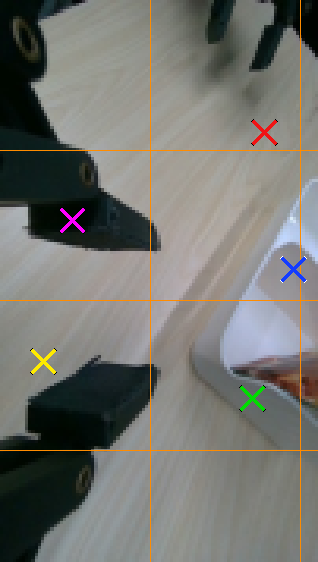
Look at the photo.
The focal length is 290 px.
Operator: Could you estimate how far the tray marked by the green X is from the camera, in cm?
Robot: 17.4 cm.
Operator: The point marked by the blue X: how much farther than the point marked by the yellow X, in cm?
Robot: 5.2 cm.
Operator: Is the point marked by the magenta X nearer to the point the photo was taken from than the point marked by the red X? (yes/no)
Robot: Yes.
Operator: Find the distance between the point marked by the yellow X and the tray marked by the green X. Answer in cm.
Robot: 13.1 cm.
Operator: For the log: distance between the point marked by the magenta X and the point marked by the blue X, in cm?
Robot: 20.5 cm.
